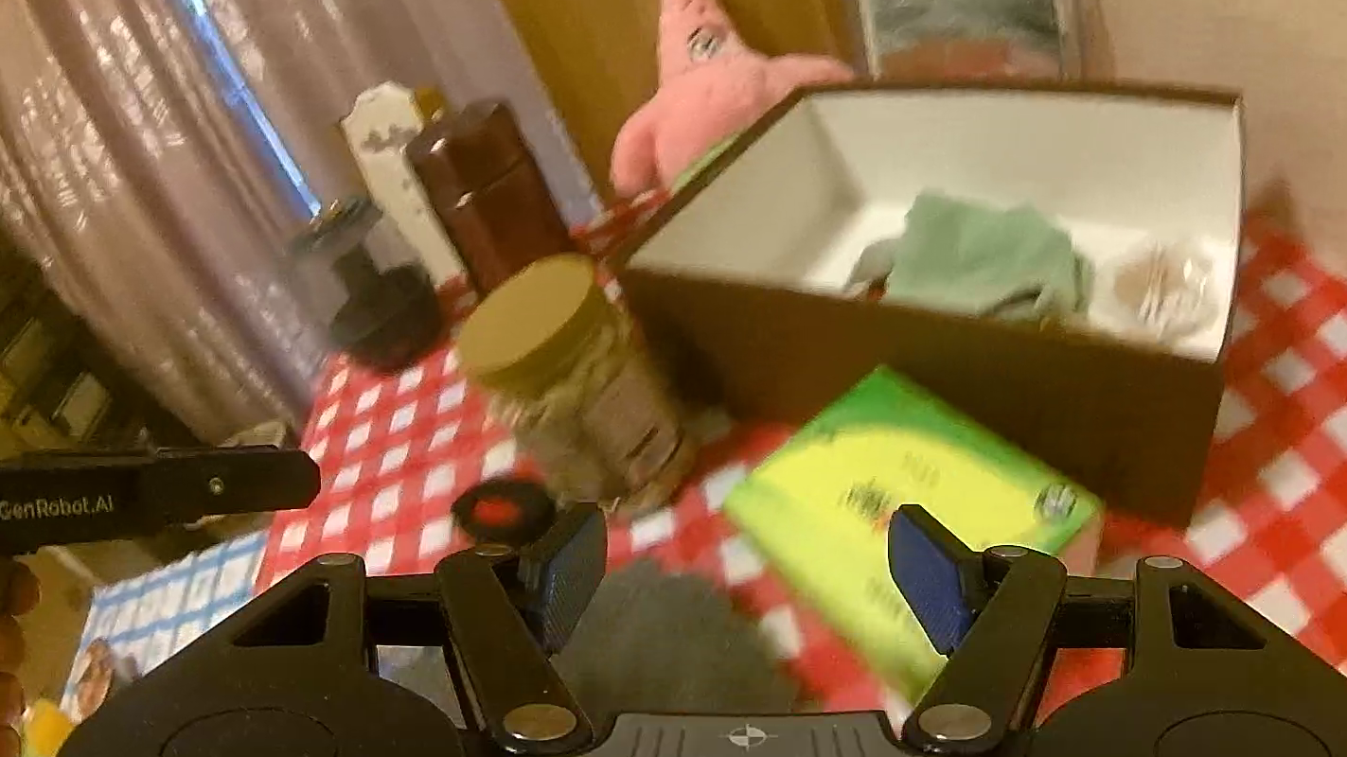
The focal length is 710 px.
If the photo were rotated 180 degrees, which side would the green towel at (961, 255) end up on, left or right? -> Left
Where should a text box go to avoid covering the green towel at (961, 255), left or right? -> Left
